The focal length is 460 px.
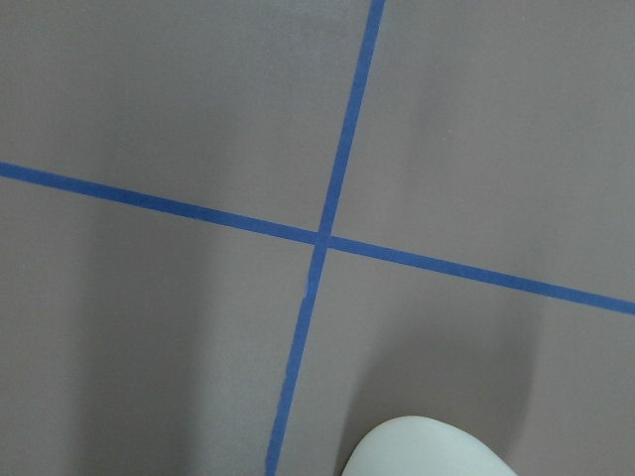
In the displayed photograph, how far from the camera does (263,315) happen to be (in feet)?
1.145

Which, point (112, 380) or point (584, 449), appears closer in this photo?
point (112, 380)

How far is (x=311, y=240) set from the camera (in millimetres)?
349

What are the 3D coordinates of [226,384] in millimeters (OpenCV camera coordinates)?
(-70, 113, 350)

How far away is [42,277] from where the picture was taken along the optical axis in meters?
0.332

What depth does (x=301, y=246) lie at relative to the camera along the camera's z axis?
13.71 inches

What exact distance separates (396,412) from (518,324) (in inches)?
4.74

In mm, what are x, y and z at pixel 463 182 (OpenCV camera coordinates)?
(113, -42, 357)

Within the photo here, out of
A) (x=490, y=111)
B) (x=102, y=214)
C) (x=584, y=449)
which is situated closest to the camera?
(x=102, y=214)

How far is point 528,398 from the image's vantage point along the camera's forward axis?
1.227ft

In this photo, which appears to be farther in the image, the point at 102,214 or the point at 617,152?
the point at 617,152

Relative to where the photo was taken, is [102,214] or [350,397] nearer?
[102,214]

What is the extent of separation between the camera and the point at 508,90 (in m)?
0.356

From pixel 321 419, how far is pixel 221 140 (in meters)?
0.228

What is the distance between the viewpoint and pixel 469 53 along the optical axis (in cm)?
35.1

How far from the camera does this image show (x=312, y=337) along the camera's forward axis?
35.4 cm

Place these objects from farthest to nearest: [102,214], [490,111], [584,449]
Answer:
1. [584,449]
2. [490,111]
3. [102,214]

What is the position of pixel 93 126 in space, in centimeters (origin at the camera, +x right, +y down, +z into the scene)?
(-16.1, -7.9, 32.9)

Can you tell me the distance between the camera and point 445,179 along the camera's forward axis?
1.167 feet

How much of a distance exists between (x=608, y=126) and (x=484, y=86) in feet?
0.354

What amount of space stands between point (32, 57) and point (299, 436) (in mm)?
341

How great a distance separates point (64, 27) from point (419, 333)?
34.5cm

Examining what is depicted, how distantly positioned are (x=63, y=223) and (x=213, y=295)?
0.119 meters
